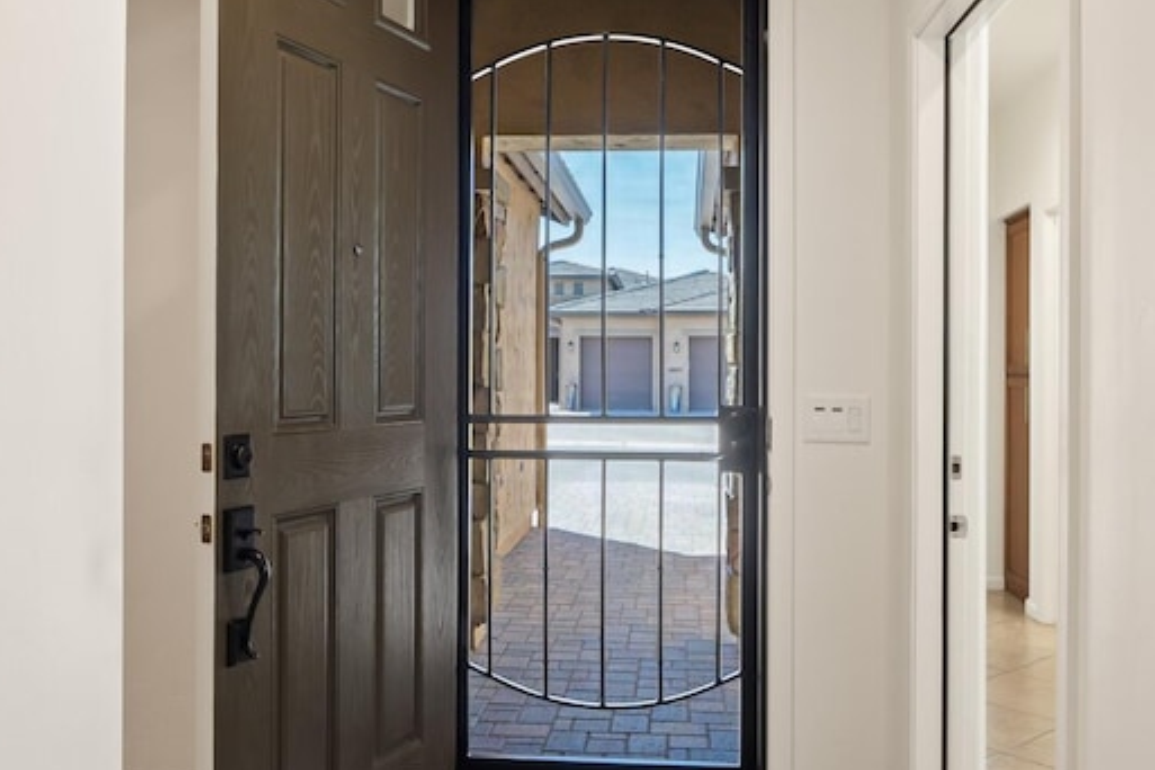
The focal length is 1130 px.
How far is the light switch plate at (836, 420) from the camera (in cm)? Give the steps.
Endpoints: (802, 420), (870, 420)
Actual span ≈ 17.7 cm
Span in the image = 870 - 802 = 68 px
Depth = focal length * actual span / span in the image = 1130 * 17.7 / 68 = 294.1 cm
